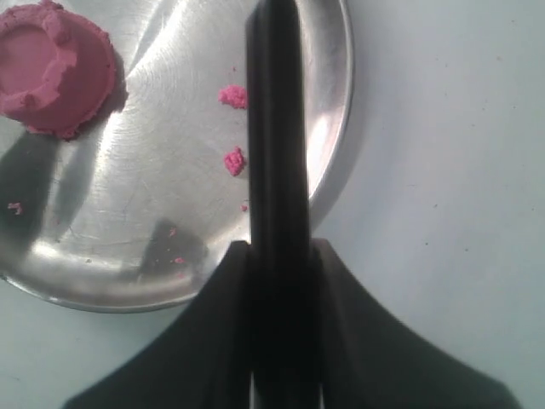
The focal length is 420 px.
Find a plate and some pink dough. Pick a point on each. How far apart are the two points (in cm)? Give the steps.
Plate: at (131, 217), depth: about 24.1 cm
Pink dough: at (233, 95), depth: about 22.9 cm
Gap in the image plane: about 9.0 cm
Depth gap = 24.1 - 22.9 = 1.2 cm
Distance = sqrt(gap in the image plane^2 + depth gap^2) = sqrt(9.0^2 + 1.2^2) = 9.1 cm
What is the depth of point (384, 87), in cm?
22.3
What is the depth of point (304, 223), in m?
0.106
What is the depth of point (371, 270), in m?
0.222
